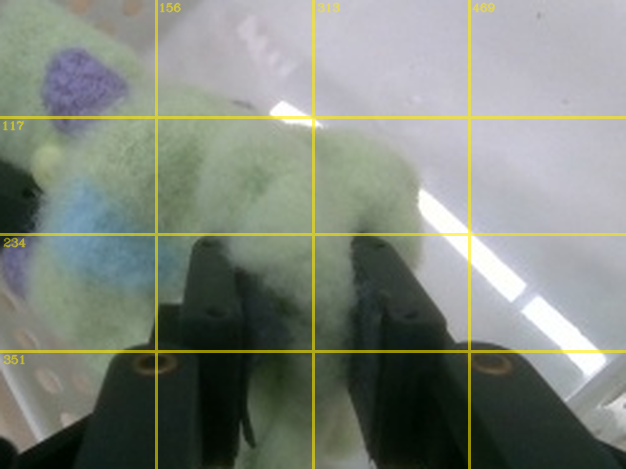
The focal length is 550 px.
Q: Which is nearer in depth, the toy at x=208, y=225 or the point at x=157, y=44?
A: The toy at x=208, y=225
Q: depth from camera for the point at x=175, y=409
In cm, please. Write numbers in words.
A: Six centimetres
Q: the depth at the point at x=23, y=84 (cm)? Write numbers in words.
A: Nine centimetres
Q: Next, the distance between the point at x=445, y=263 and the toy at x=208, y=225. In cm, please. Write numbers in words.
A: Ten centimetres
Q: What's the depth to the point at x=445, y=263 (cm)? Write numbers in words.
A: Seventeen centimetres
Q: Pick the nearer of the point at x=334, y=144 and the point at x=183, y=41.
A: The point at x=334, y=144
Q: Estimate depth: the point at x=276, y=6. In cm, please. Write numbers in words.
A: Twenty-one centimetres
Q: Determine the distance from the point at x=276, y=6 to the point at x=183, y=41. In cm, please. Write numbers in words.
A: Four centimetres
